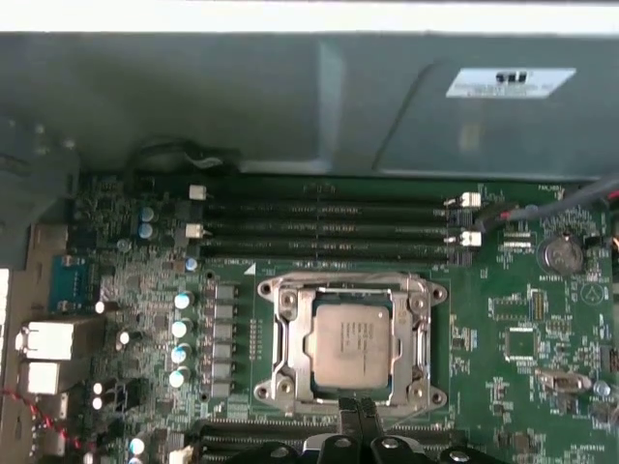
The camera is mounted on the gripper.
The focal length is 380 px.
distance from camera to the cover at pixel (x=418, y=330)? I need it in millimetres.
about 202 millimetres
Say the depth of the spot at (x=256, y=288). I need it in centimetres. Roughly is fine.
about 21 centimetres
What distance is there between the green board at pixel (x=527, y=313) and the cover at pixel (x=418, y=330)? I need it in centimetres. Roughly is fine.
about 6 centimetres
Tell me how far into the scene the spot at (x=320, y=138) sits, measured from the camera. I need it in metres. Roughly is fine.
about 0.17 metres
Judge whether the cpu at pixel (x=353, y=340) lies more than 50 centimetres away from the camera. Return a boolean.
false
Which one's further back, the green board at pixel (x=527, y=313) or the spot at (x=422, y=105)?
the green board at pixel (x=527, y=313)
